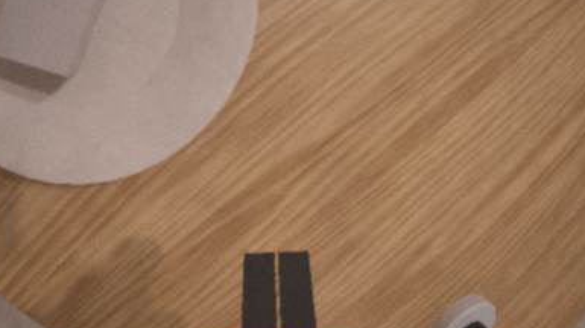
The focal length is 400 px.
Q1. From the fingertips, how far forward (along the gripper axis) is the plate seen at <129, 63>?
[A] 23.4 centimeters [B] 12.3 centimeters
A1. [B]

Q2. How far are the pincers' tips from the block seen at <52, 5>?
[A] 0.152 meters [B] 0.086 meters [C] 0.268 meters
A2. [A]

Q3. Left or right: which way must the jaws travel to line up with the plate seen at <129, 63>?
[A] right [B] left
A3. [B]

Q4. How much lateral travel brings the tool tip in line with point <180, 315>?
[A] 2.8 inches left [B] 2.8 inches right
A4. [A]

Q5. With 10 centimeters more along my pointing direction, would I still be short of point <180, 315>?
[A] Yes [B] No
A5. [B]

